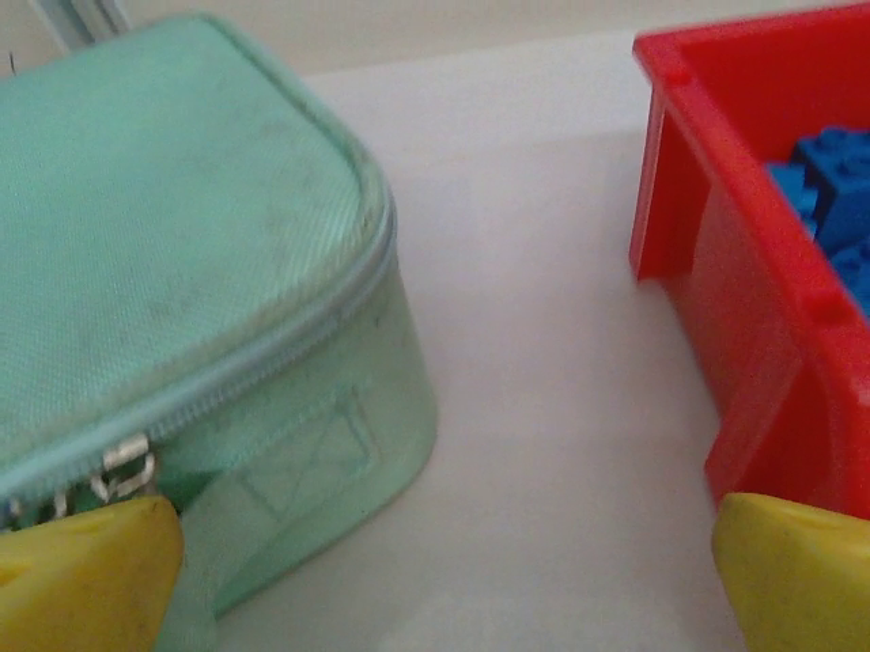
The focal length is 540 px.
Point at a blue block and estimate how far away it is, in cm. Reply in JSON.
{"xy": [835, 156], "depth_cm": 17.6}
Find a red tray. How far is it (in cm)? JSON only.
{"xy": [778, 332], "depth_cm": 10.4}
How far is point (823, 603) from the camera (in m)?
0.07
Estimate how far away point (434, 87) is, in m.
0.35
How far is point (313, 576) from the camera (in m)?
0.15
